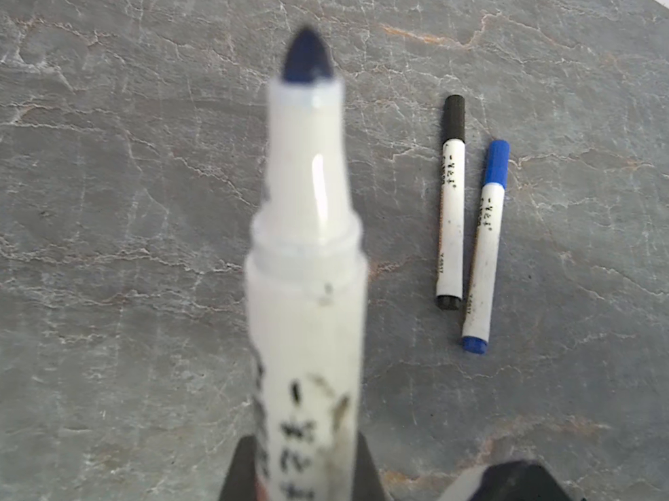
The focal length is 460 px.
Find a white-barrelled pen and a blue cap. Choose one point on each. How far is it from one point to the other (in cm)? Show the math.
White-barrelled pen: at (314, 465), depth ≈ 5.8 cm
Blue cap: at (496, 170), depth ≈ 30.8 cm
Offset across the image ≈ 14.4 cm
Depth offset = 30.8 − 5.8 = 25.0 cm
Total distance = √(offset across the image² + depth offset²) = √(14.4² + 25.0²) = 28.9 cm
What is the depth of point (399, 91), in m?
0.315
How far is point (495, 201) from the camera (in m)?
0.297
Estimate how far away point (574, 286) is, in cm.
31.5
